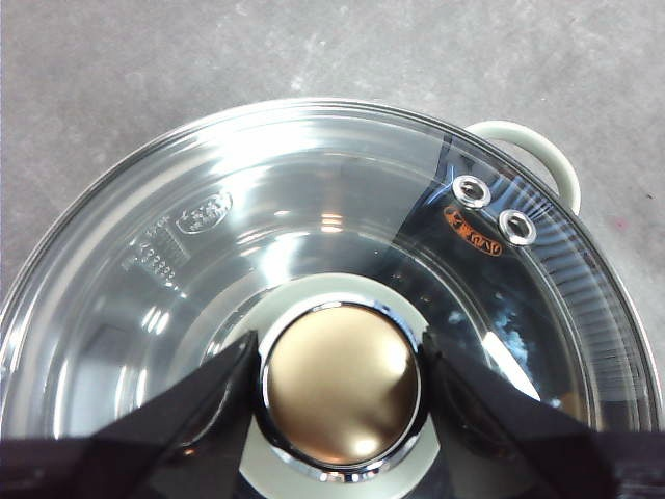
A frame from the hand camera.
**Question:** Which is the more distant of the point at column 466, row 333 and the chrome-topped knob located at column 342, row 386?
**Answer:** The point at column 466, row 333

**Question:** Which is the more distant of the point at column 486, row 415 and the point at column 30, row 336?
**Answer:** The point at column 30, row 336

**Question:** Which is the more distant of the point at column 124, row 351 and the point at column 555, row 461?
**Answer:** The point at column 124, row 351

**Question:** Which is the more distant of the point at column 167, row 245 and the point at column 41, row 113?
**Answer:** The point at column 41, row 113

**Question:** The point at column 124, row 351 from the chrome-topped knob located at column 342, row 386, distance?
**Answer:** ~12.3 cm

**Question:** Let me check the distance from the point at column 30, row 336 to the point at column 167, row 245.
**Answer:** ~5.9 cm

